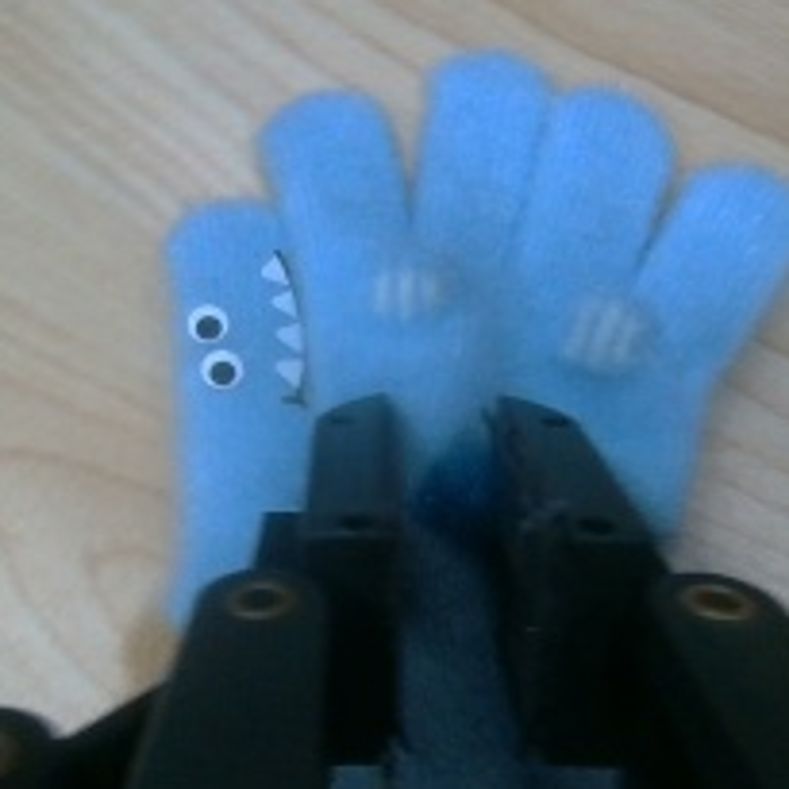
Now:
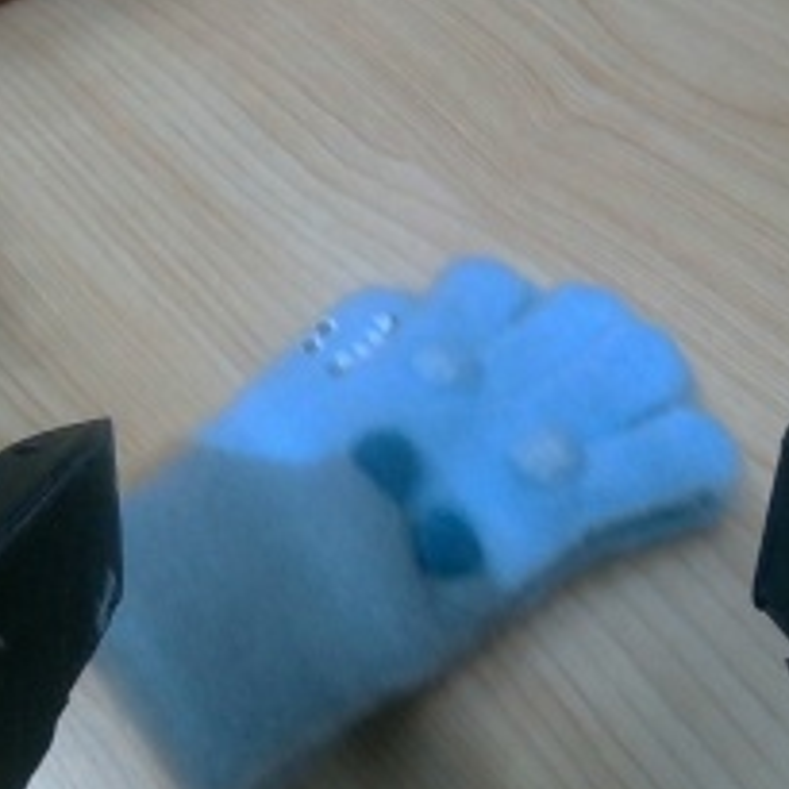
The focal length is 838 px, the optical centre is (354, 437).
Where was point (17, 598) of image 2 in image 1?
on the gripper
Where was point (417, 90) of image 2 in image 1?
out of view
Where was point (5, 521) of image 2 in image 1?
on the gripper
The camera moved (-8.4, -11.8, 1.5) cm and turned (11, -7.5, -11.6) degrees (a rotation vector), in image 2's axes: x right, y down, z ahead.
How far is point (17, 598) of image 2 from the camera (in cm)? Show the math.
Match in image 1: it moves with the camera, so can't triangulate
Depth by eye ≈ 7.4 cm
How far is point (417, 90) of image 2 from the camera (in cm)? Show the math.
Match in image 1: out of view, so can't triangulate
Depth by eye ≈ 24.7 cm
